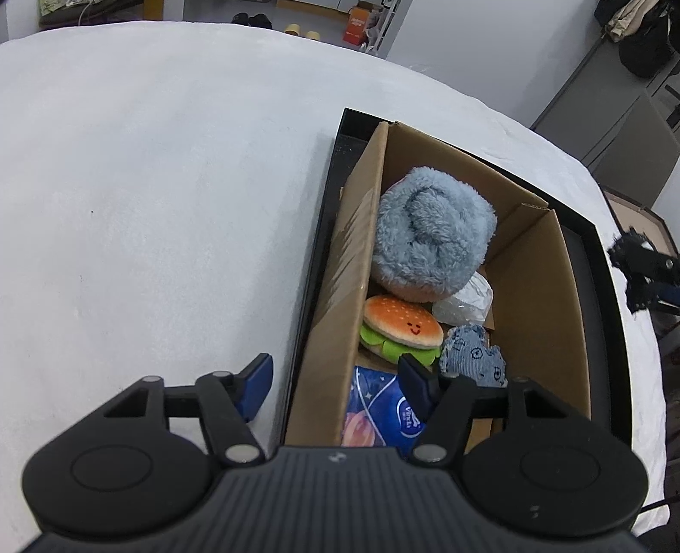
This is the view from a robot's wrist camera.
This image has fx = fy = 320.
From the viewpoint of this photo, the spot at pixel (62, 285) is six inches away.
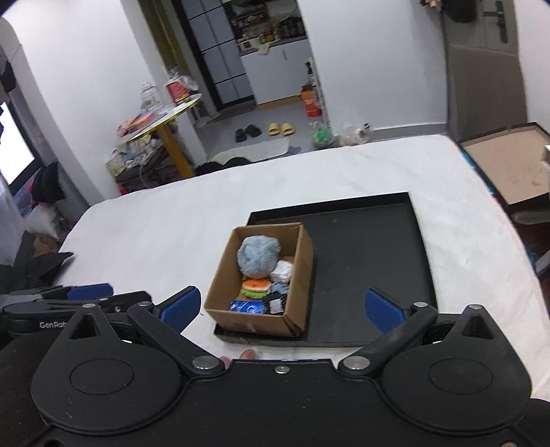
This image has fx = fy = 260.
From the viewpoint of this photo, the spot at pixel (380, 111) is fifty-nine inches away.
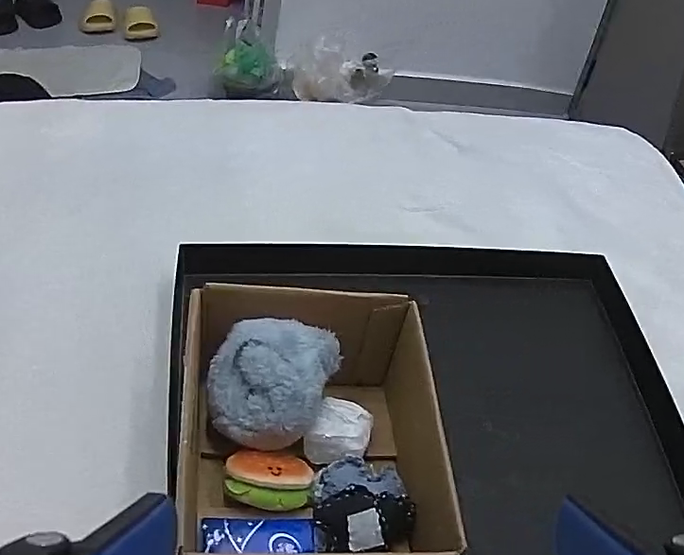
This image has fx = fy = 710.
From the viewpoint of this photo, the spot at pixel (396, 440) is nineteen inches away.
